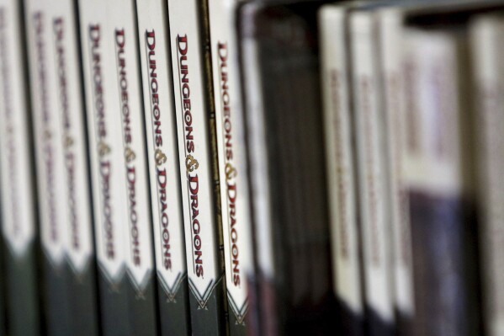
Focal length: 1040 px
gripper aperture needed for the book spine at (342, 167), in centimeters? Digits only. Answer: 1.2
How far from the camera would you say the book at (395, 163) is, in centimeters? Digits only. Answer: 46.8
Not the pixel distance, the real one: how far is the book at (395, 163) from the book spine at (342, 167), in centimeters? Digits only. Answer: 3.4
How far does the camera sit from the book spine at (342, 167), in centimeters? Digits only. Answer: 49.4
